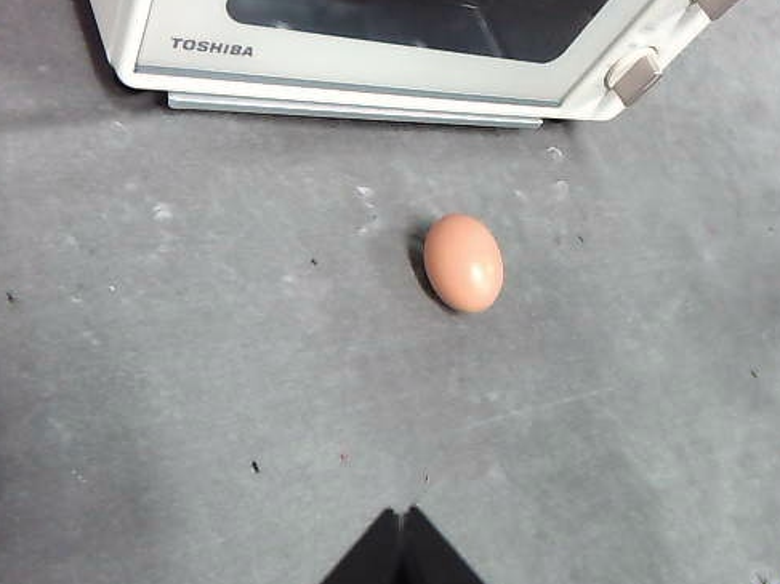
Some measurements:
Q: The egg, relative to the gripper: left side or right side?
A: Right.
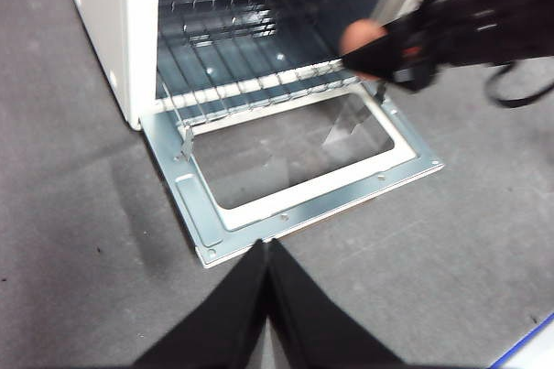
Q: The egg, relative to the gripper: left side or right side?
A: Right.
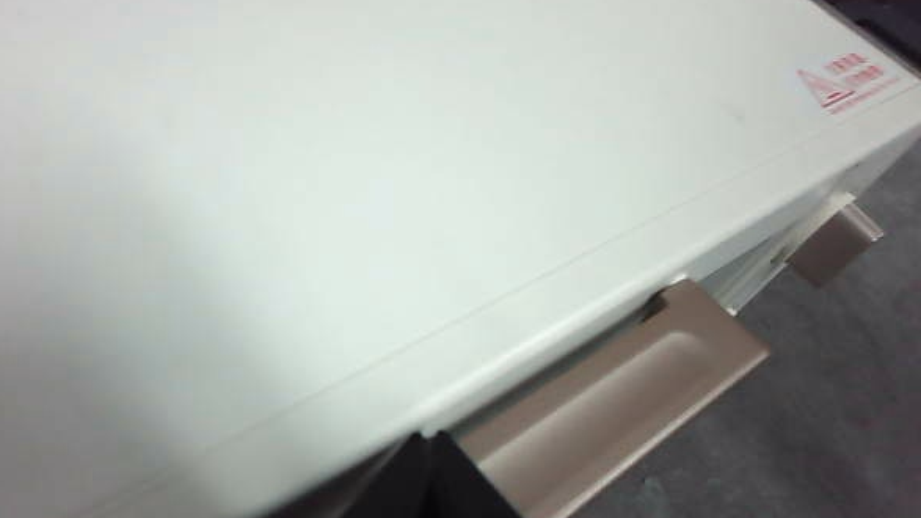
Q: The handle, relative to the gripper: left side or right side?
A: Right.
